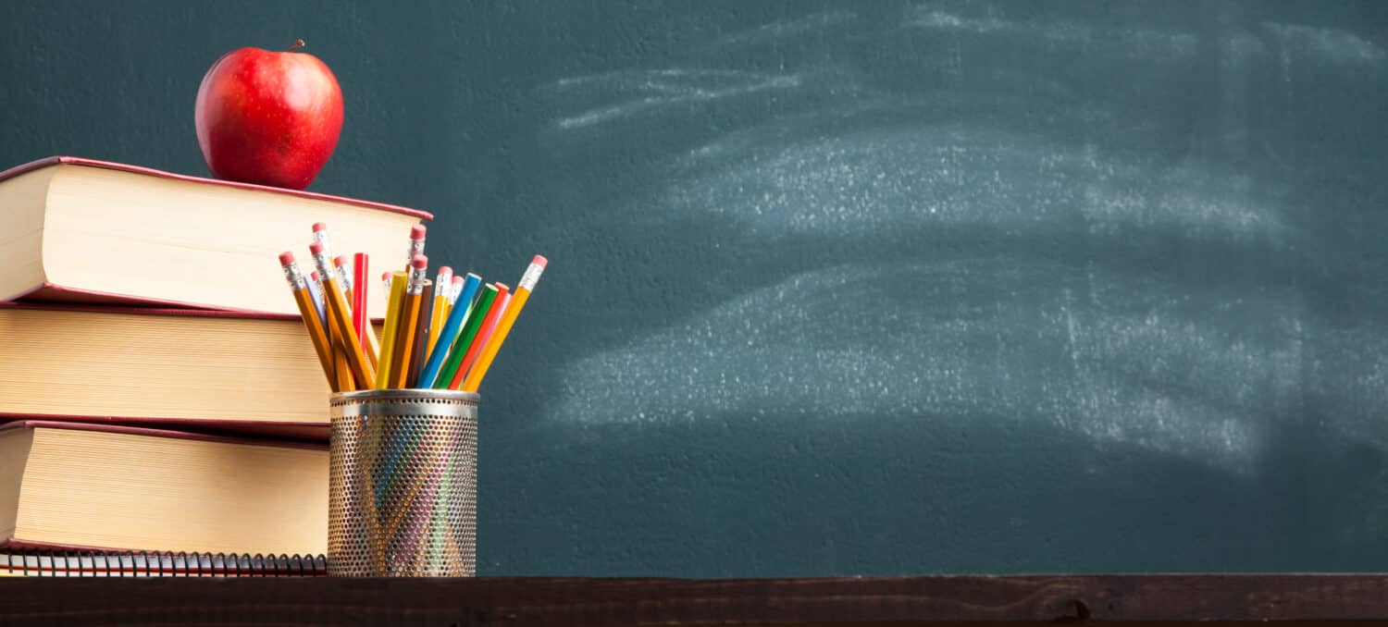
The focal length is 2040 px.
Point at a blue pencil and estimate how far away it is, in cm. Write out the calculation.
Position in the image: (449, 332)
Endpoints: (422, 388), (477, 275)
Span in pixels = √((477 − 422)² + (388 − 275)²) = 126 px
Actual span ≈ 6.7 cm
Distance = focal length × actual span / span in pixels = 2040 × 6.7 / 126 = 108.5 cm
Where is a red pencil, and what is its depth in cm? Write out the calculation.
Position in the image: (482, 335)
Endpoints: (452, 388), (507, 288)
Span in pixels = √((507 − 452)² + (388 − 288)²) = 114 px
Actual span ≈ 6.2 cm
Distance = focal length × actual span / span in pixels = 2040 × 6.2 / 114 = 110.9 cm
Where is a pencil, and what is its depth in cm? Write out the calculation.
Position in the image: (341, 319)
Endpoints: (316, 241), (366, 387)
Span in pixels = √((366 − 316)² + (387 − 241)²) = 154 px
Actual span ≈ 8.1 cm
Distance = focal length × actual span / span in pixels = 2040 × 8.1 / 154 = 107.3 cm
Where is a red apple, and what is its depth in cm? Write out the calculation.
Position in the image: (268, 116)
Endpoints: (196, 124), (341, 108)
Span in pixels = √((341 − 196)² + (124 − 108)²) = 146 px
Actual span ≈ 8.4 cm
Distance = focal length × actual span / span in pixels = 2040 × 8.4 / 146 = 117.4 cm
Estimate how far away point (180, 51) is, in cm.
146.1
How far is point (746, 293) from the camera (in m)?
1.495
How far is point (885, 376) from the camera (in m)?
1.496
